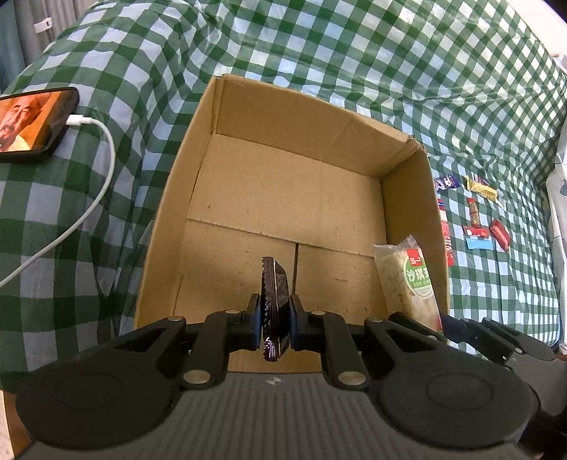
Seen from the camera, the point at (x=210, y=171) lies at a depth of 31.1 cm.
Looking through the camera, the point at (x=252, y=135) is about 33.3 cm away.
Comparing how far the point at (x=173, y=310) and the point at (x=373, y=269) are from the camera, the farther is the point at (x=373, y=269).
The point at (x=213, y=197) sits 30.1 cm from the camera.
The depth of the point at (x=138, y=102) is 24.7 cm.
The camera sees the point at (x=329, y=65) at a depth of 46.0 cm.
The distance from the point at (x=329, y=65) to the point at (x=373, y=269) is 42.3 cm.
